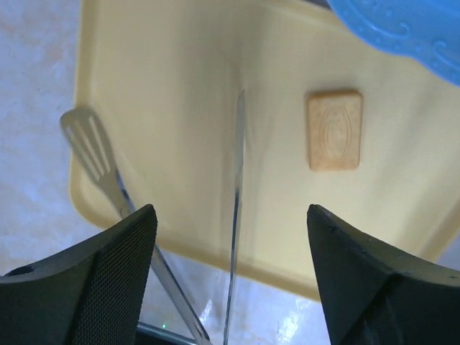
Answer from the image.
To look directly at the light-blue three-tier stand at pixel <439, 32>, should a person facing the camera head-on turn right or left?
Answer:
Left.
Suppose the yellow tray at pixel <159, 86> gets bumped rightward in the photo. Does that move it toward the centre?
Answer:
Yes.
